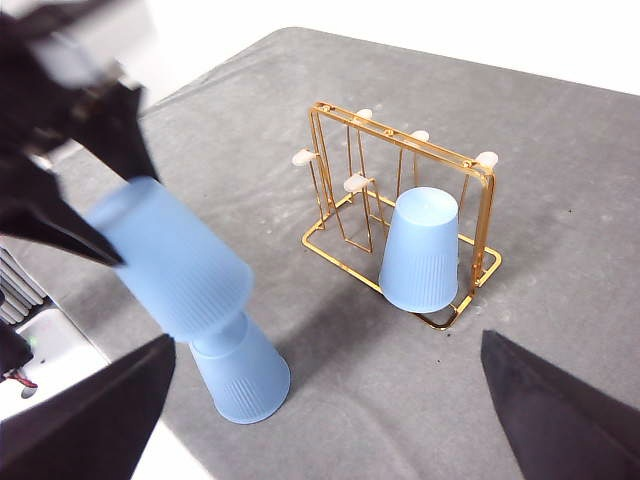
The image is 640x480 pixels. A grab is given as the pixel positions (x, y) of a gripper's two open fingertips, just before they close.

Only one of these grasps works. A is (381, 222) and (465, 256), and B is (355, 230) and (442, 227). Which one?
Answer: A

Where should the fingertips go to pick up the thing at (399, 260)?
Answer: [[377, 242], [469, 240]]

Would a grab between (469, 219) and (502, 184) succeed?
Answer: No

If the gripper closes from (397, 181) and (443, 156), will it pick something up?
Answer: Yes

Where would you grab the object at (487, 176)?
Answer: [[394, 168], [411, 155]]

